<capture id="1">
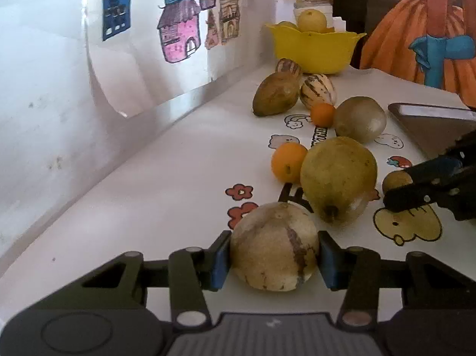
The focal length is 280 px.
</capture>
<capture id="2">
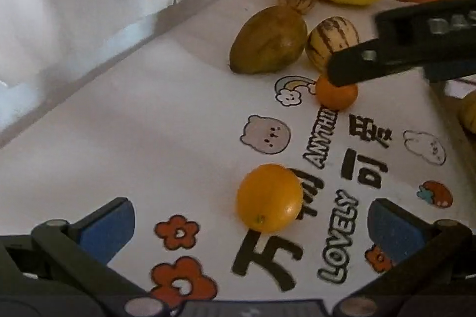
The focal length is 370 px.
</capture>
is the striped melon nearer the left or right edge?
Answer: right
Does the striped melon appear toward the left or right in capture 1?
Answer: right
